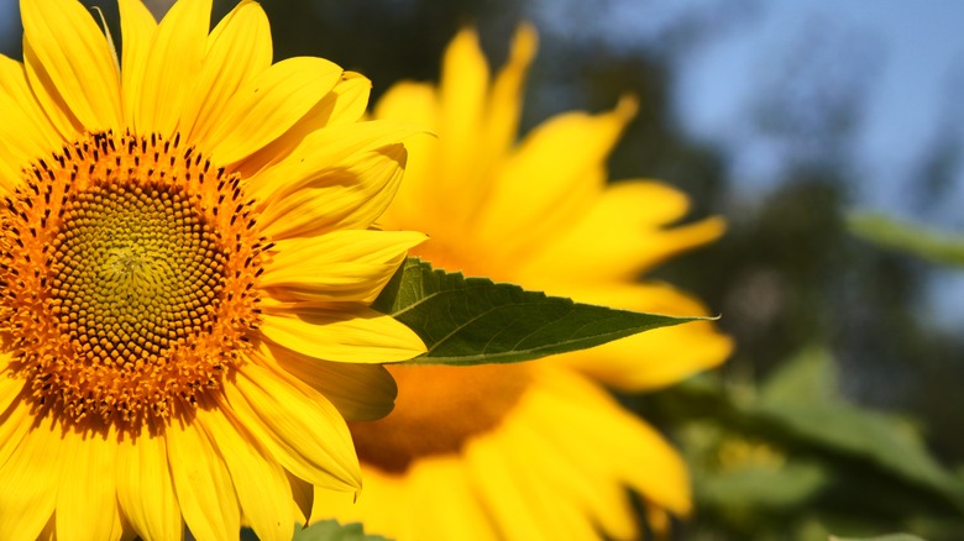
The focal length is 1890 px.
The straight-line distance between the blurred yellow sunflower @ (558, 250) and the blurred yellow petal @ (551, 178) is 3.0 centimetres.
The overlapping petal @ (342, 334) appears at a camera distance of 49.7 centimetres.
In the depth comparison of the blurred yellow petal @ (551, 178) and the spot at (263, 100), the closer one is the spot at (263, 100).
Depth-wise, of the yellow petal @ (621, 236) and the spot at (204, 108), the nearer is the spot at (204, 108).
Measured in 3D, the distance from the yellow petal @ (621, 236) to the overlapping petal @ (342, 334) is 25.8 centimetres.
